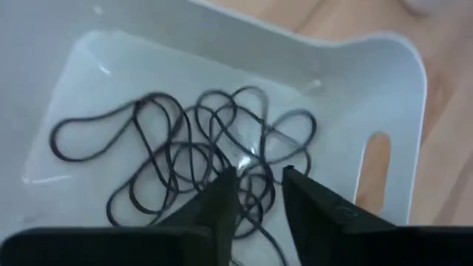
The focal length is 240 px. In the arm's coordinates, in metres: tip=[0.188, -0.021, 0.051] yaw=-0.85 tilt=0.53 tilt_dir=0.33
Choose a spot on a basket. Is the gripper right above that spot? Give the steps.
Basket: at (399, 82)
Going straight down, the gripper lands at: (235, 174)
Offset right in the picture ≈ 0.067 m
Offset up in the picture ≈ 0.045 m
Picture right, in the arm's axes = (cos(yaw), sin(yaw)) = (cos(-0.85), sin(-0.85)) = (0.660, -0.751)
Picture up, in the arm's axes = (-sin(yaw), cos(yaw)) = (0.751, 0.660)
Move = offset right · picture right + offset up · picture up = 0.067 · (0.660, -0.751) + 0.045 · (0.751, 0.660) = (0.078, -0.021) m
Target = tip + move = (0.188, -0.021) + (0.078, -0.021) = (0.266, -0.042) m
Length of the move = √(0.078² + (-0.021)²) = 0.081 m
Lined up (within 0.02 m)? 0.081 ≥ 0.02, so no
